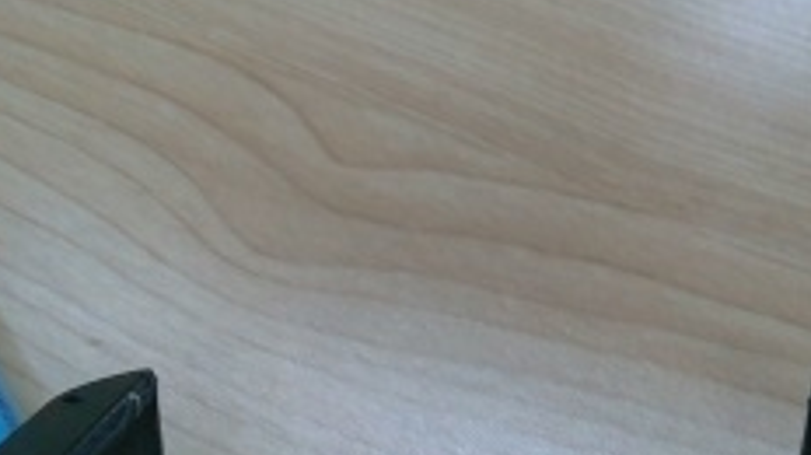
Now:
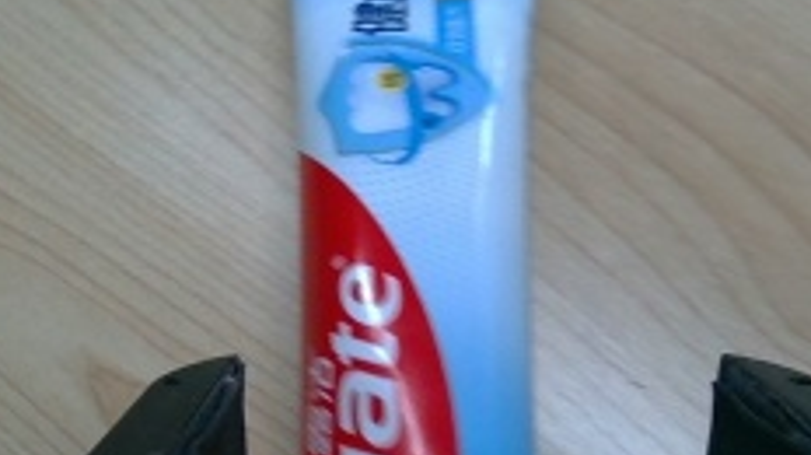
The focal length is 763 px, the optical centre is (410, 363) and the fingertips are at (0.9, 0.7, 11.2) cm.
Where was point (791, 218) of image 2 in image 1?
[251, 148]
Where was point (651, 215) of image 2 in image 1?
[108, 175]
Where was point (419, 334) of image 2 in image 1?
out of view
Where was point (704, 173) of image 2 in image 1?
[161, 125]
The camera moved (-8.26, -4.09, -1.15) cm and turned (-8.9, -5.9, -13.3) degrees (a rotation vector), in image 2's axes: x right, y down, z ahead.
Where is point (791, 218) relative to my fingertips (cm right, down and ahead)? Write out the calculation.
Match in image 1: (251, 148)
Lens distortion: small
Corrected for the turn = (251, 148) rotated by (8.9, 5.9, 13.3) degrees = (394, -6)
Disparity in x = 394 - 791 = -397 px
Pixels from centre = 394 - 410 = -16 px
Depth = (focal length * move right - pixels from centre * move ahead) / disparity = (763 * (-8.26) - (-16) * (-1.15)) / (-397) = (-6302.38 - 18.4) / (-397) = -6320.78 / (-397) = 15.9 cm
Right of the camera = (x - centre x) * depth / focal length = (791 - 410) * 15.9 / 763 = 7.9 cm
Down from the camera = (y - centre y) * depth / focal length = (218 - 363) * 15.9 / 763 = -3.0 cm
From the fingertips = (right, down, depth) - fingertips = (7.9, -3.0, 15.9) - (0.9, 0.7, 11.2) = (7.0, -3.7, 4.7) cm
Would closing now pinch that exact spot? no
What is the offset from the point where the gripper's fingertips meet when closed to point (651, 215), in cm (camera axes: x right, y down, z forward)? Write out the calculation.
Match in image 1: (108, 175)
Lens distortion: small
Corrected for the turn = (108, 175) rotated by (8.9, 5.9, 13.3) degrees = (246, -6)
Disparity in x = 246 - 651 = -405 px
Pixels from centre = 246 - 410 = -164 px
Depth = (focal length * move right - pixels from centre * move ahead) / disparity = (763 * (-8.26) - (-164) * (-1.15)) / (-405) = (-6302.38 - 188.6) / (-405) = -6490.98 / (-405) = 16.0 cm
Right of the camera = (x - centre x) * depth / focal length = (651 - 410) * 16.0 / 763 = 5.1 cm
Down from the camera = (y - centre y) * depth / focal length = (215 - 363) * 16.0 / 763 = -3.1 cm
From the fingertips = (right, down, depth) - fingertips = (5.1, -3.1, 16.0) - (0.9, 0.7, 11.2) = (4.2, -3.8, 4.8) cm
Would closing now pinch that exact spot? no
